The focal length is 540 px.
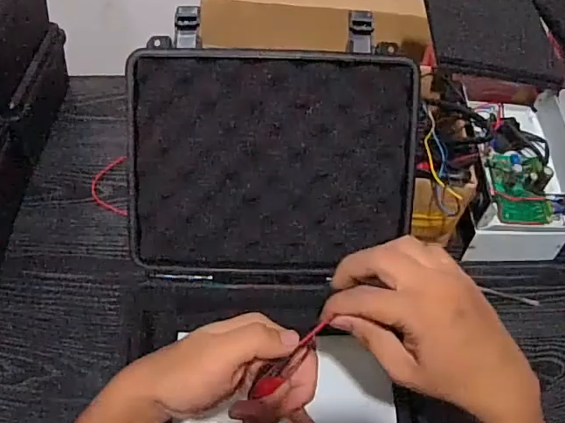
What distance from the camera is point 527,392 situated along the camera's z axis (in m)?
0.34

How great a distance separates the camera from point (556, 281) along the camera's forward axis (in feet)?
2.12

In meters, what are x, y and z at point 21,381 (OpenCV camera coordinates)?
(-0.287, 0.195, 0.523)

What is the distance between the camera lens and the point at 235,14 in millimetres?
1001

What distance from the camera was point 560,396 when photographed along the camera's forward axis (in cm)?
55.7

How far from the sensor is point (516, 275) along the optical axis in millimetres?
654

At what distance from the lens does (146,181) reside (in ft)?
1.63

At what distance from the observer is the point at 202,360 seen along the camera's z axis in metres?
0.32

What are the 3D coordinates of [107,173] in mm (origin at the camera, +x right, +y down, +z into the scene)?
(-242, -50, 713)

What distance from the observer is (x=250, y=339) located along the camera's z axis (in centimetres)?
32.1

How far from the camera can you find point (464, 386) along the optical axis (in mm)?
323

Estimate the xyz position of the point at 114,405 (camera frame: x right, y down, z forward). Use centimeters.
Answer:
(-11.2, 13.2, 33.2)
